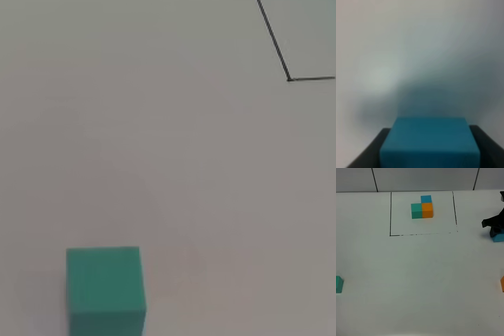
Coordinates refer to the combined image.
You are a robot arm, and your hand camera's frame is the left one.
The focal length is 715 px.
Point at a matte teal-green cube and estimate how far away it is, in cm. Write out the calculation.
Location: (105, 294)
Opposite edges: (68, 298), (144, 296)
Span in the image = sqrt((144 - 68)**2 + (298 - 296)**2) = 76 px
Actual span ~ 3.5 cm
Depth = focal length * actual span / span in the image = 715 * 3.5 / 76 = 32.9 cm
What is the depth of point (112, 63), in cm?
48.5
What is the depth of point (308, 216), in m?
0.409
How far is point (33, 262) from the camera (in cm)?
38.8
